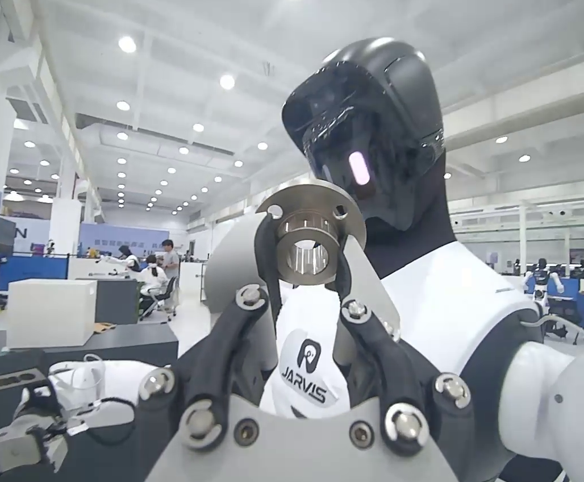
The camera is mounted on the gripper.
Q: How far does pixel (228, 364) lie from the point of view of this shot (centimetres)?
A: Approx. 7.3 cm.
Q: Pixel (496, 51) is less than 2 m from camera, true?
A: No.
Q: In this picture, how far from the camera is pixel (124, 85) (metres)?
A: Approx. 5.496 m.
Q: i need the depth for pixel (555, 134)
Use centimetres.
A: Approx. 488.0 cm.
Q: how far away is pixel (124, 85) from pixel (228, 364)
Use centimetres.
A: Approx. 716.4 cm.
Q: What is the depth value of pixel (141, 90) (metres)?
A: Approx. 5.624 m.
